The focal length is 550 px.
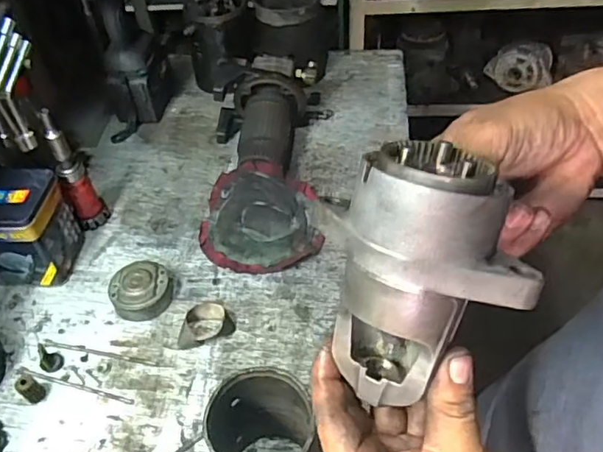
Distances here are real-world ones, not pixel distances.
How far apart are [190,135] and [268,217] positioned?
0.254m

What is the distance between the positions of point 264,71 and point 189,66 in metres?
0.266

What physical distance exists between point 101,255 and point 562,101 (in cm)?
58.5

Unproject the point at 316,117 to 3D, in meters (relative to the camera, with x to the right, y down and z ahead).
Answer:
(0.023, -0.184, 0.927)

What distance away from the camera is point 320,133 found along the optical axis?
35.35 inches

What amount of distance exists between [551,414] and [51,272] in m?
0.579

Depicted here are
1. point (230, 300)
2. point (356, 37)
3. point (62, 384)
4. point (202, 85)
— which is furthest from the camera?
point (356, 37)

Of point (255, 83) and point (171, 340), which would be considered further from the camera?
point (255, 83)

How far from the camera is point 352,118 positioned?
3.040ft

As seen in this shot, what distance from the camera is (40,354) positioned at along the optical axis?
0.606 m

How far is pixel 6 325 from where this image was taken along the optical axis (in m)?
0.656

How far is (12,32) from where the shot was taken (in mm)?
617

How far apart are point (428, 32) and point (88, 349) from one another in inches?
58.79

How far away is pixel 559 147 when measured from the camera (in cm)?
34.4

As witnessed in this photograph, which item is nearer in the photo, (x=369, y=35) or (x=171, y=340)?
(x=171, y=340)

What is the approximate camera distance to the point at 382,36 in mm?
1709

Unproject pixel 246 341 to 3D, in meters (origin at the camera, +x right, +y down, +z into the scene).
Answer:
(-0.065, 0.134, 0.635)

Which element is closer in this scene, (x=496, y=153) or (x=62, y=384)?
(x=496, y=153)

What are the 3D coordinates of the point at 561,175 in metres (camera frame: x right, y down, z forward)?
(0.165, -0.032, 0.361)

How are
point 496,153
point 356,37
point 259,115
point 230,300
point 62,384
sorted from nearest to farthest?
point 496,153 < point 62,384 < point 230,300 < point 259,115 < point 356,37

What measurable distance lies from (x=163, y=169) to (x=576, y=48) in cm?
159.9

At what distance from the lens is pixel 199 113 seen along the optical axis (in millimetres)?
942

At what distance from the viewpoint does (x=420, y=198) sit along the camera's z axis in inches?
9.92
